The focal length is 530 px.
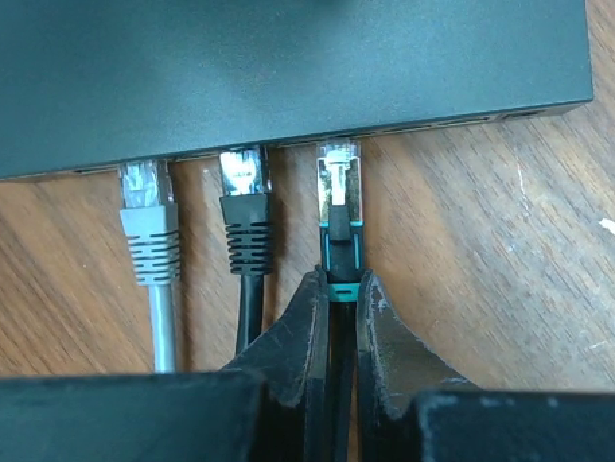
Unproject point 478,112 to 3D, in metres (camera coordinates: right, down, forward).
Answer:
(0.040, -0.028, 0.121)

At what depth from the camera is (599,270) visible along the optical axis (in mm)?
140

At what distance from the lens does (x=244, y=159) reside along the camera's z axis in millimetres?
139

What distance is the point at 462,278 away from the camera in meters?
0.147

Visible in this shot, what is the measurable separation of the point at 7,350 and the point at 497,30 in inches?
6.83

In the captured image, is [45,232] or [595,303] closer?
[595,303]

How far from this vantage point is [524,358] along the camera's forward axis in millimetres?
146

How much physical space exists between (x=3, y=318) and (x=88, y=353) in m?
0.031

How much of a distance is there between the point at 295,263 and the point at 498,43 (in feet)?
0.263

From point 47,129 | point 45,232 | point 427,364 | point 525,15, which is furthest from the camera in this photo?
point 45,232

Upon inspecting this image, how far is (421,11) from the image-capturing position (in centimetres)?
12.0

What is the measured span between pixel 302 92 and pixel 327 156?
0.059 feet

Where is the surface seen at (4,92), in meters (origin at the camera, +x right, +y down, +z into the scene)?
(-0.078, -0.036, 0.141)

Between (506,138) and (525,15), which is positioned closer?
(525,15)

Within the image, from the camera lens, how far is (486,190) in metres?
0.144

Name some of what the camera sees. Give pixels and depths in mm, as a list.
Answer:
- grey plug [146,193]: 145 mm
- black plug [245,193]: 140 mm

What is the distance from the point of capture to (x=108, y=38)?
0.134 metres

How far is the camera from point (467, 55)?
0.120m
